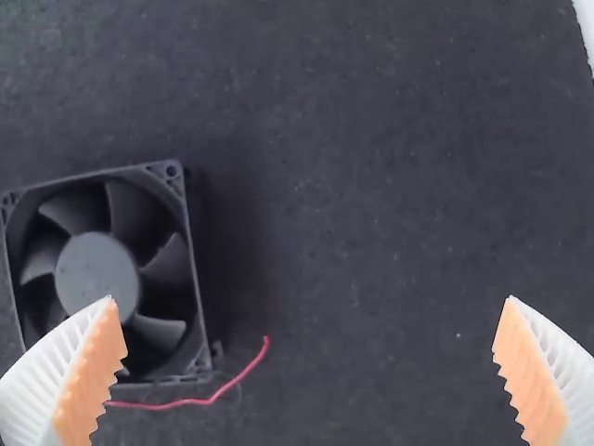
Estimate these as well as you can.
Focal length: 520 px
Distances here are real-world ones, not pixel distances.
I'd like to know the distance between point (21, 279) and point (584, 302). 27.7 centimeters
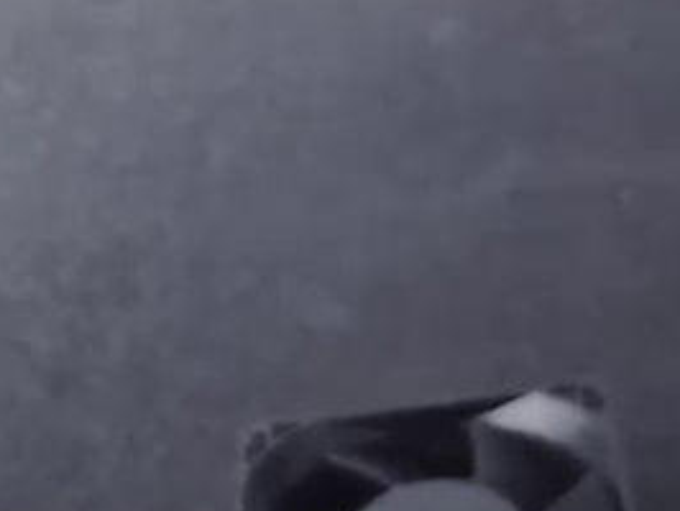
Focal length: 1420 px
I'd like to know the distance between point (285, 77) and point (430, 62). 6.0 centimeters
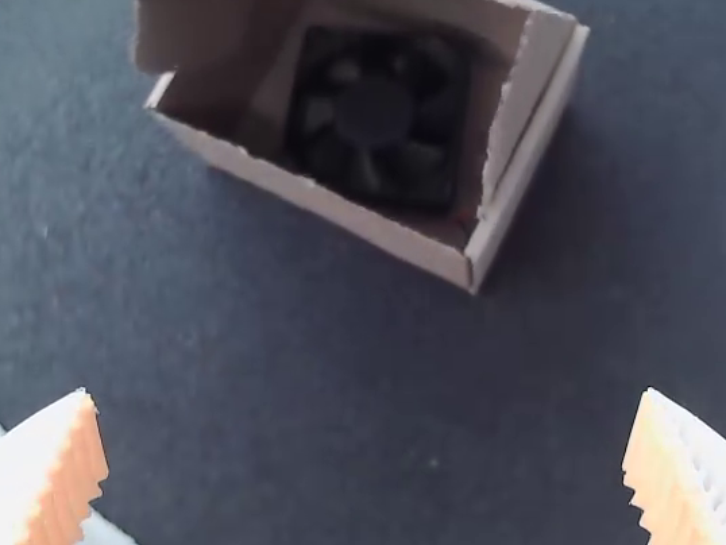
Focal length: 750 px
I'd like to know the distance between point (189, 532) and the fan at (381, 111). 25.2 centimeters
